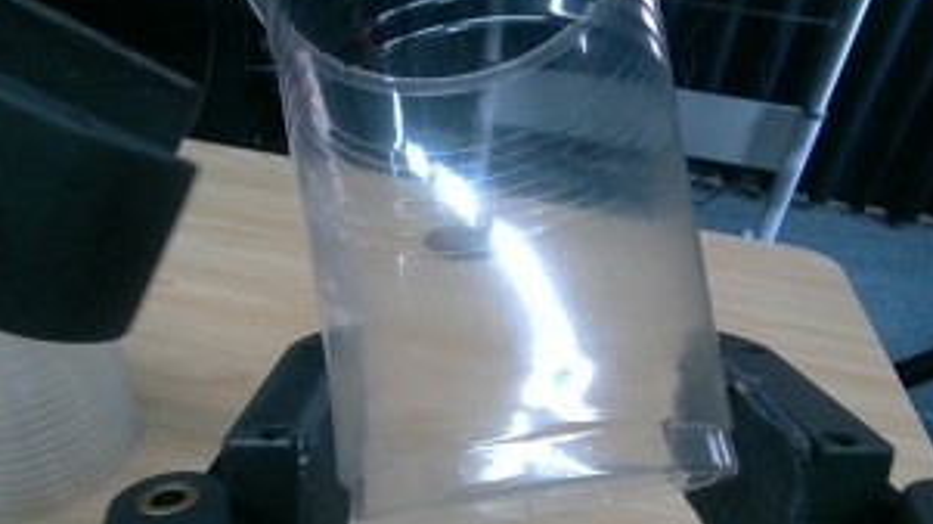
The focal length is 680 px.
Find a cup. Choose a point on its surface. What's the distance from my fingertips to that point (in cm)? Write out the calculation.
Where the fingertips would meet: at (507, 388), depth ≈ 11.2 cm
Cup: at (525, 373), depth ≈ 7.1 cm
Ahead = object depth - fingertip depth = 7.1 - 11.2 = -4.1 cm
Right of the fingertips ≈ -0.1 cm
Down from the fingertips ≈ -0.4 cm
Straight-line distance = √(ahead² + right² + down²) = √((-4.1)² + (-0.1)² + (-0.4)²) = 4.1 cm
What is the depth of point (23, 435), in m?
0.219
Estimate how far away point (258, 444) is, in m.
0.068
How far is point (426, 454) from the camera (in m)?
0.071
